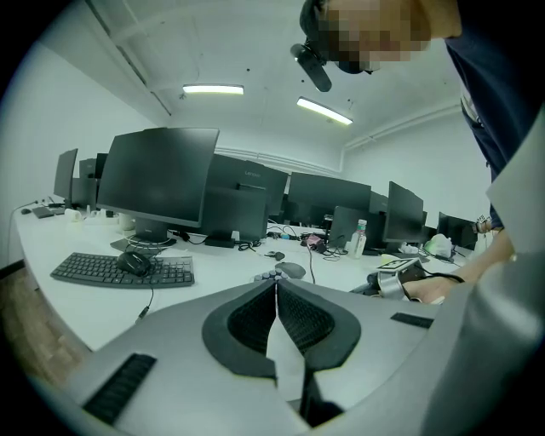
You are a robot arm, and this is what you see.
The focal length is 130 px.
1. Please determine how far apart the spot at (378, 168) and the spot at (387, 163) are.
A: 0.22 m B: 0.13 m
A
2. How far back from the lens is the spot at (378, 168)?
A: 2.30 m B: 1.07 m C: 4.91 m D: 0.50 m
A
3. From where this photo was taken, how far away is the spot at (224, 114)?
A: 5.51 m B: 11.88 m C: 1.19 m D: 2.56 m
D
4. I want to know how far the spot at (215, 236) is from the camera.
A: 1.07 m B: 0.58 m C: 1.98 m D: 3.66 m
B
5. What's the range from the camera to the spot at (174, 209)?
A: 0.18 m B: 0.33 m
B
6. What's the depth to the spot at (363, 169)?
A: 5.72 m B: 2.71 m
B
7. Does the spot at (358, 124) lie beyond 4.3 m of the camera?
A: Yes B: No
B
